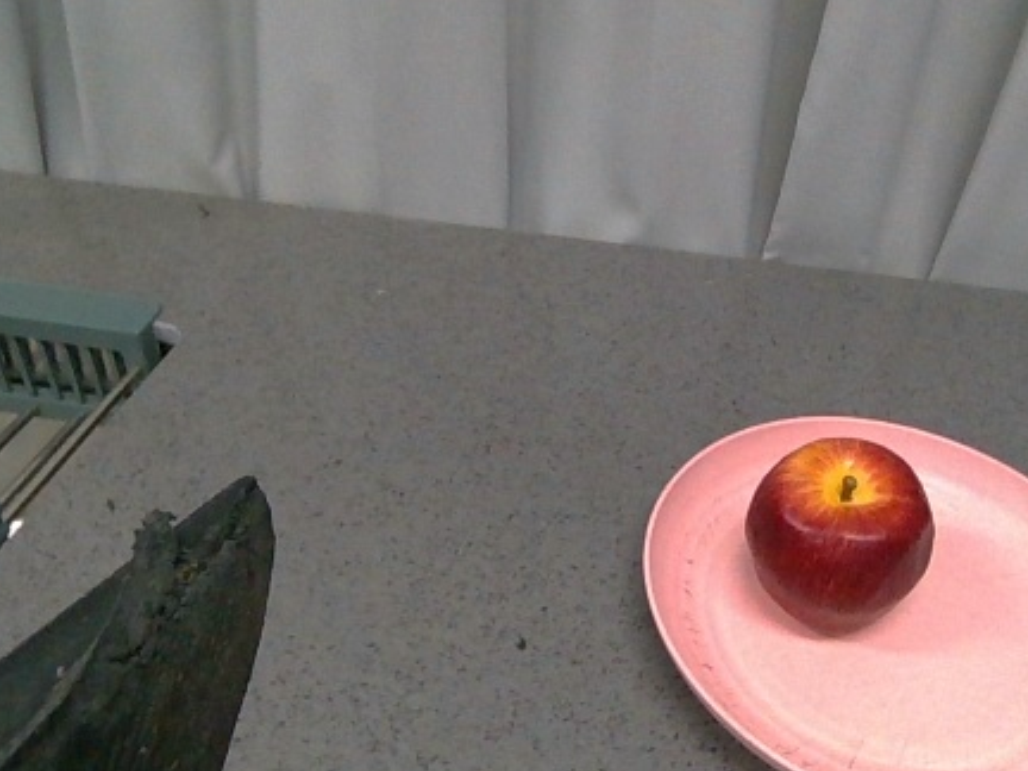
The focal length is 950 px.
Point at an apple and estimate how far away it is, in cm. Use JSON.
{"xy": [838, 517], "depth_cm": 40.0}
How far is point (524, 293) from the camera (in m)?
0.68
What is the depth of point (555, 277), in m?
0.70
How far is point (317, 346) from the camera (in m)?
0.62
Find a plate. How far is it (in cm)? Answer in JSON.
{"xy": [955, 715], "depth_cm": 39.9}
